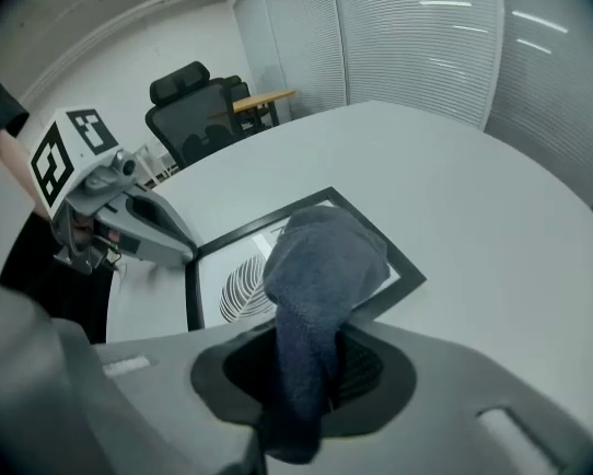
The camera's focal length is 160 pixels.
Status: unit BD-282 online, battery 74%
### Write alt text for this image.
A gripper presses a blue-grey cloth onto a framed leaf print while a second gripper with black-and-white markers touches the frame's edge.

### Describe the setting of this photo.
It is an office-like room with a large white table, a mesh chair and partitions with horizontal slats or blinds.

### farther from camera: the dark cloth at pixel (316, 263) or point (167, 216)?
Point (167, 216) is further away.

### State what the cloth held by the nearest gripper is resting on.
The cloth is resting on a black-framed picture.

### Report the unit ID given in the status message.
BD-282

